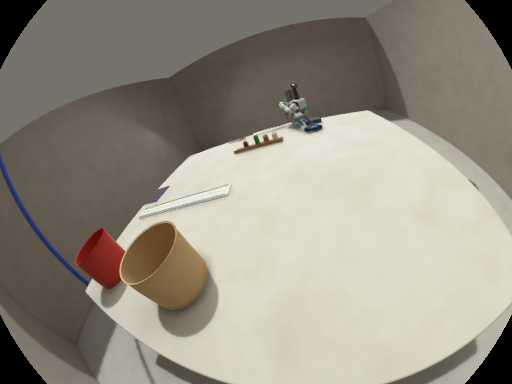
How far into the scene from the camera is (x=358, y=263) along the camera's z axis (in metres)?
0.446

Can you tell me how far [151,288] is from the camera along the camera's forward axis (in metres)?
0.412

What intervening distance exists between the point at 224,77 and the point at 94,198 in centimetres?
437.5

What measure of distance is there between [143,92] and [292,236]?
15.734 feet

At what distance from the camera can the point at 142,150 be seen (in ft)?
10.488

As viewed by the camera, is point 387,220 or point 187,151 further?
point 187,151

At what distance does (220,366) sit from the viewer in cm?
30.4

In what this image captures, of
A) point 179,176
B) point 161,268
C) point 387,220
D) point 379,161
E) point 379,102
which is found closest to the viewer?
point 161,268

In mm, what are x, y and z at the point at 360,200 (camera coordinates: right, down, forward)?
(456, 37, 650)

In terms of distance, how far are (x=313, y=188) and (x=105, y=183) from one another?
3344 millimetres

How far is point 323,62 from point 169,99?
451.4 cm

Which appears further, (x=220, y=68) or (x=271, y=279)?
(x=220, y=68)

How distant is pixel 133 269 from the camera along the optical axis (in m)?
0.539

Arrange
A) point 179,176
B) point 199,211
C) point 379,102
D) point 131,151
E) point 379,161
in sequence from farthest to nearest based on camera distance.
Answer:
point 379,102
point 131,151
point 179,176
point 199,211
point 379,161

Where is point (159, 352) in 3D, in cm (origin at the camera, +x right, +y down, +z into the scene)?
(-35.0, 58.3, 35.0)

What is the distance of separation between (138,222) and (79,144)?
7.663 ft

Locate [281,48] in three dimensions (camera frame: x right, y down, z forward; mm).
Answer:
(673, -3788, 3364)

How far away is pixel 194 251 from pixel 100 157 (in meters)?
3.160

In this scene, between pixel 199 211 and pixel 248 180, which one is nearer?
pixel 199 211

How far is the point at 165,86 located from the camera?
397.6 centimetres

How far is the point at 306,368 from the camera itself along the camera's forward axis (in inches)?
9.91

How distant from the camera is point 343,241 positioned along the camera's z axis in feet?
1.757

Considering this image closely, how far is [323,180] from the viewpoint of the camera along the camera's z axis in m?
0.855
